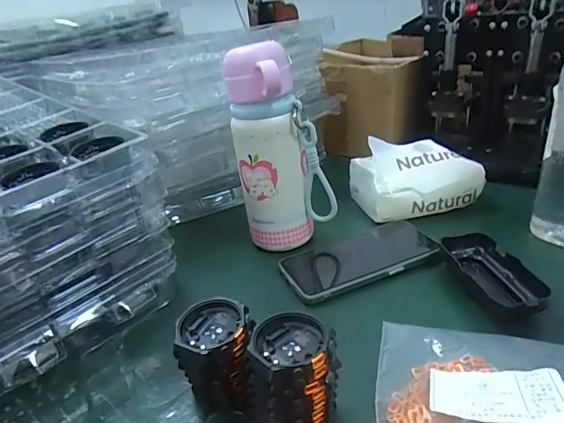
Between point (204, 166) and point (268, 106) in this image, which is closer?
point (268, 106)

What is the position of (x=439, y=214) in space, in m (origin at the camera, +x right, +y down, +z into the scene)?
(0.191, 0.004, 0.538)

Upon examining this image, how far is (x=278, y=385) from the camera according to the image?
26.0cm

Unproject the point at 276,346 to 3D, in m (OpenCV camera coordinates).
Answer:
(-0.003, 0.086, 0.283)

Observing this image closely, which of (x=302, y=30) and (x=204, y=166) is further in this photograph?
(x=302, y=30)

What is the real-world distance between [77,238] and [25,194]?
5.3 centimetres

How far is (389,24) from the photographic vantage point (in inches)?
43.48

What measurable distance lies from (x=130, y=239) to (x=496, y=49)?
21.07 inches

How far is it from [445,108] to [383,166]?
0.539 feet

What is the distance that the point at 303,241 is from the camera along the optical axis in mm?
499

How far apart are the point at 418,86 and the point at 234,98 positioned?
34.8 cm

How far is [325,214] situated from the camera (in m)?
0.487

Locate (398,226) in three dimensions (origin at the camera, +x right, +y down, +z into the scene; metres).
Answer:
(0.139, 0.018, 0.528)

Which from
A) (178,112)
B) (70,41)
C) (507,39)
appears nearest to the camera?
(178,112)

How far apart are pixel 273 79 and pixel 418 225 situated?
0.826 feet

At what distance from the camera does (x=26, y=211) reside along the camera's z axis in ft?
1.047

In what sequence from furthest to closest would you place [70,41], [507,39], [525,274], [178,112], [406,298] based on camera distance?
[70,41], [507,39], [178,112], [406,298], [525,274]

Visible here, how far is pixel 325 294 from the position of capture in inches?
16.43

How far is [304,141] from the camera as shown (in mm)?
456

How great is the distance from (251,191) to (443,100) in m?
0.331

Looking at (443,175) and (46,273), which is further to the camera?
(443,175)

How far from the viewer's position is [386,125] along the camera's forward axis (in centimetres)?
69.5

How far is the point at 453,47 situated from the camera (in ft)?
1.961
